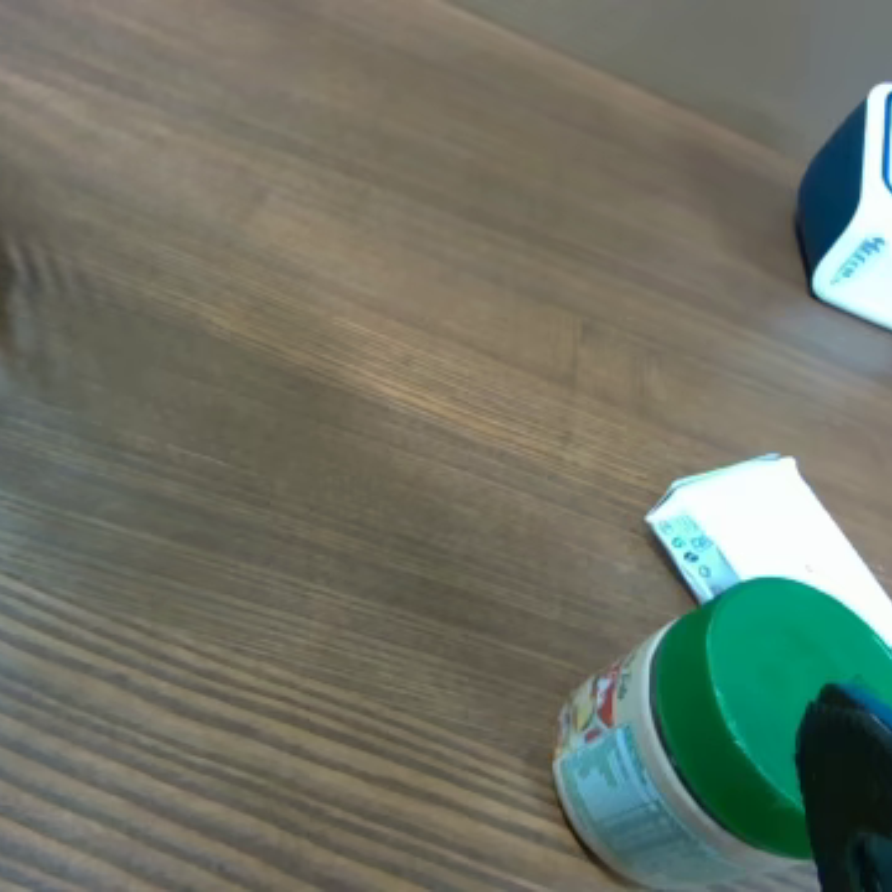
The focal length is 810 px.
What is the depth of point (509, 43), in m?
0.550
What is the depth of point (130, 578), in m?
0.250
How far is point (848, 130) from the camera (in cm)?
48.9
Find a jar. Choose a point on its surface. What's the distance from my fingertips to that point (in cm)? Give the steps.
Where the fingertips would meet: pixel (382, 731), depth ≈ 9.5 cm
Jar: pixel (677, 791), depth ≈ 19.9 cm
Forward = object depth − fingertip depth = 19.9 − 9.5 = 10.4 cm
Right of the fingertips ≈ 7.2 cm
Down from the fingertips ≈ 5.2 cm
Straight-line distance = √(forward² + right² + down²) = √(10.4² + 7.2² + 5.2²) = 13.7 cm
